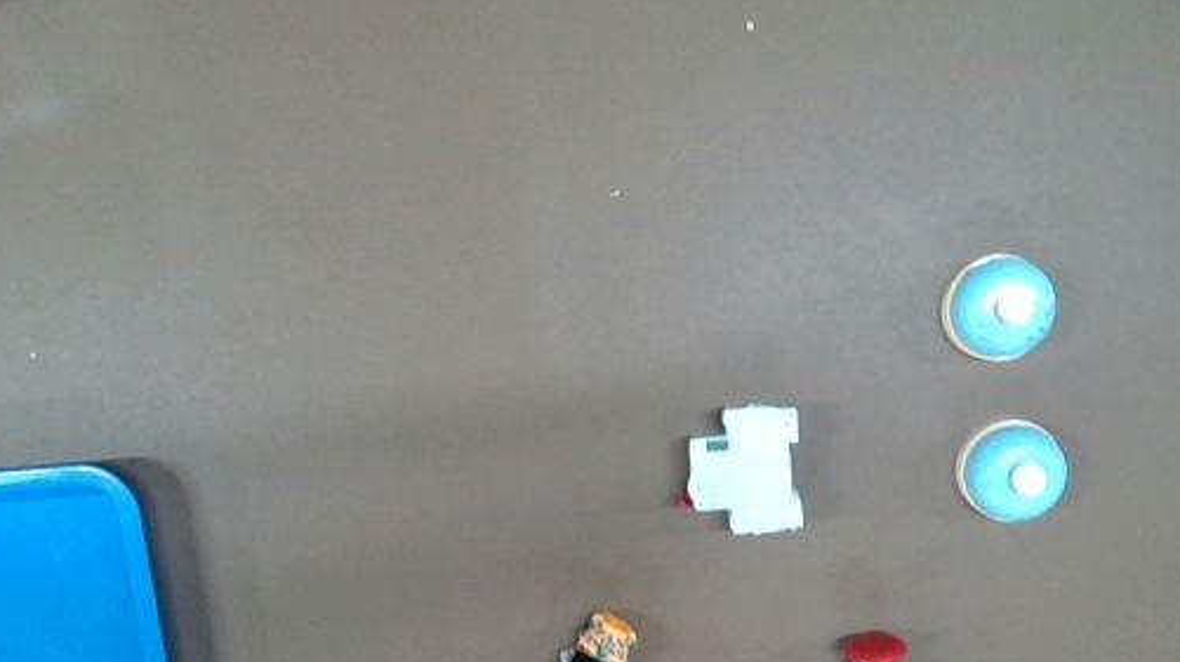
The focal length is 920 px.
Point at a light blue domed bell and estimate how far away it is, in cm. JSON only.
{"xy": [1002, 300], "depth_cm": 52.7}
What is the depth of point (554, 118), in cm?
56.3
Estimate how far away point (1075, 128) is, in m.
0.545
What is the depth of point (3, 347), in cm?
60.5
